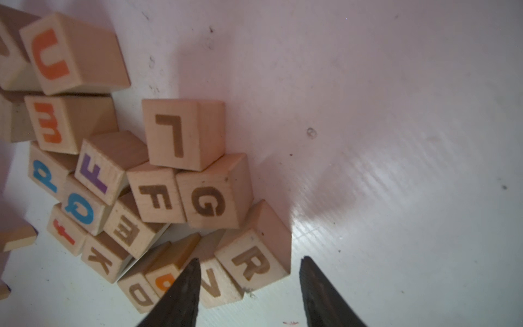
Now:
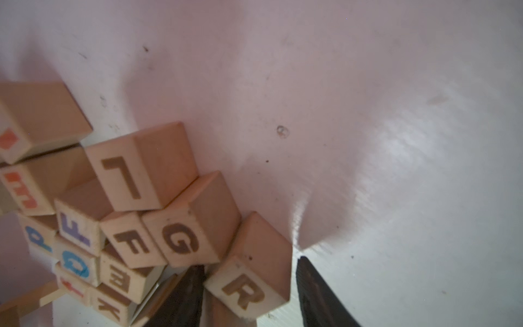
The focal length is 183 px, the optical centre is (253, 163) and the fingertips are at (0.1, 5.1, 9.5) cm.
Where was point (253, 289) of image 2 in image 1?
[260, 261]
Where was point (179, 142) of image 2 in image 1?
[220, 118]
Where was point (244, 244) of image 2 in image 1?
[257, 221]
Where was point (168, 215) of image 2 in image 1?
[204, 178]
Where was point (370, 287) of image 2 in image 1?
[347, 280]
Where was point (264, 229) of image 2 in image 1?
[271, 215]
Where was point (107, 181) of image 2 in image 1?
[154, 134]
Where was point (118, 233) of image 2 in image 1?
[145, 185]
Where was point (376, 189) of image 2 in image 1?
[372, 198]
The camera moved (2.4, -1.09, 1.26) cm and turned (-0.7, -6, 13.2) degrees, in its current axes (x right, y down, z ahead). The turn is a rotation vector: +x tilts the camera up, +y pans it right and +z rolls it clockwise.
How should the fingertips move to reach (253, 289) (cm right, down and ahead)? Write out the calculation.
Match in image 1: (260, 261)
Lens distortion: small
With the camera's turn undone = (260, 261) rotated by (0.7, 6, -13.2) degrees = (301, 253)
Shift in x = 301 − 253 = 48 px
Pixels from centre = 301 − 253 = 48 px
Depth = (focal length × move right − pixels from centre × move ahead) ÷ shift = (183 × 2.4 − 48 × 1.26) ÷ 48 = (439.2 − 60.48) ÷ 48 = 378.72 ÷ 48 = 7.9 cm
Right of the camera ≈ 0.0 cm
Down from the camera ≈ 5.1 cm
Offset = (right, down, depth) − fingertips = (0.0, 5.1, 7.9) − (0.1, 5.1, 9.5) = (-0.1, 0.0, -1.6) cm
Between the fingers? yes
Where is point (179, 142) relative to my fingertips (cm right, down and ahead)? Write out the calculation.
Match in image 1: (220, 118)
Lens distortion: small
With the camera's turn undone = (220, 118) rotated by (0.7, 6, -13.2) degrees = (230, 123)
Shift in x = 230 − 179 = 51 px
Pixels from centre = 230 − 253 = -23 px
Depth = (focal length × move right − pixels from centre × move ahead) ÷ shift = (183 × 2.4 − (-23) × 1.26) ÷ 51 = (439.2 − (-28.98)) ÷ 51 = 468.18 ÷ 51 = 9.2 cm
Right of the camera = (x − centre x) × depth ÷ focal length = (179 − 253) × 9.2 ÷ 183 = -3.7 cm
Down from the camera = (y − centre y) × depth ÷ focal length = (142 − 163) × 9.2 ÷ 183 = -1.1 cm
Offset = (right, down, depth) − fingertips = (-3.7, -1.1, 9.2) − (0.1, 5.1, 9.5) = (-3.8, -6.2, -0.3) cm
Between the fingers? no
